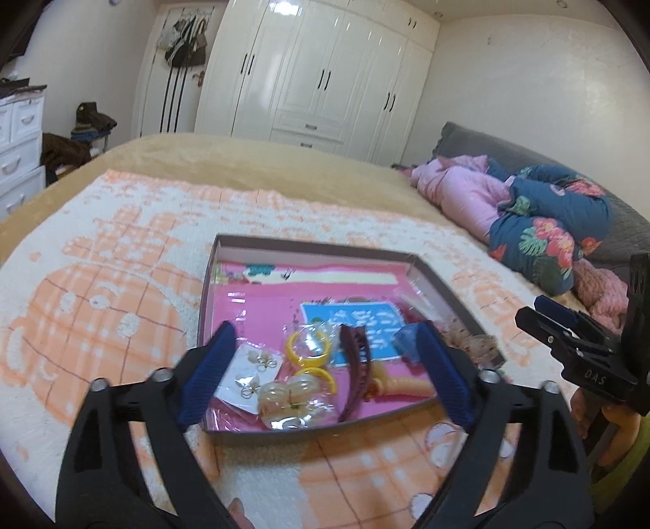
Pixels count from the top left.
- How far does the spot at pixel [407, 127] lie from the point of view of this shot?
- 102.1 in
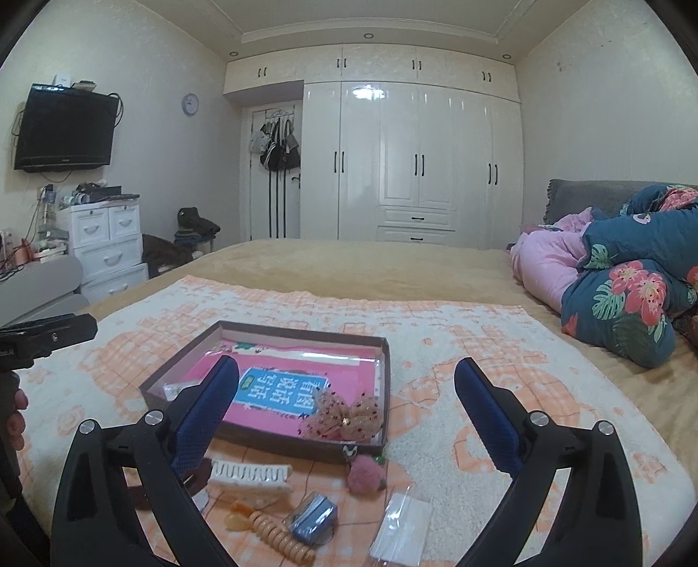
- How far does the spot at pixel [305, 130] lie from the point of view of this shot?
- 98.4 in
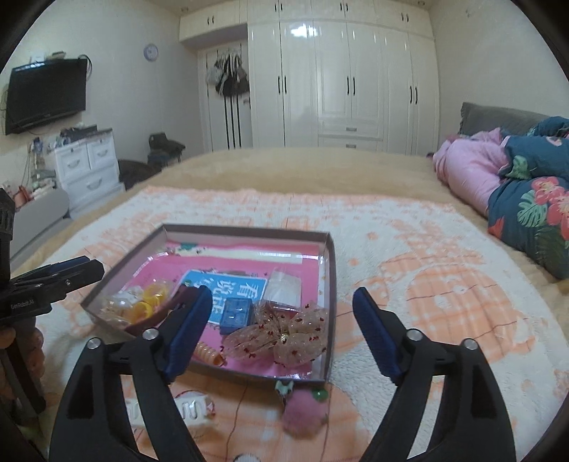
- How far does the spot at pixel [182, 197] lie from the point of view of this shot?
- 23.4 in
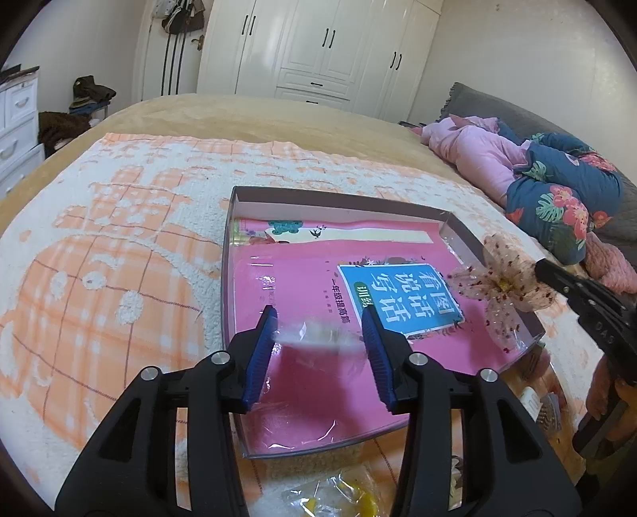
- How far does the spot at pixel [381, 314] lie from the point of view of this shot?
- 7.6 in
